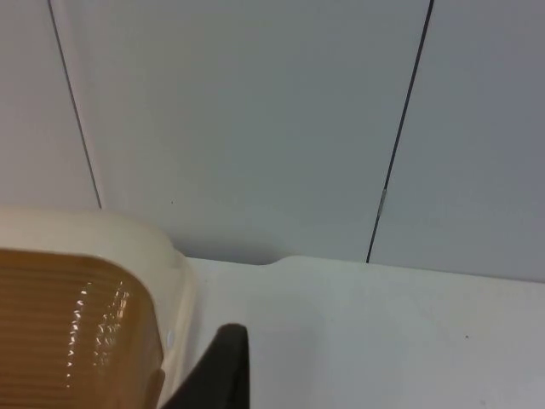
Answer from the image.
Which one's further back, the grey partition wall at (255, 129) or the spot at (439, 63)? The grey partition wall at (255, 129)
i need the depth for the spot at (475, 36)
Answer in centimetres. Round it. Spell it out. Fifty-one centimetres
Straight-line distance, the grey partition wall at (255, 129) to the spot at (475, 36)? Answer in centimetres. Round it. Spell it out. Twenty-six centimetres
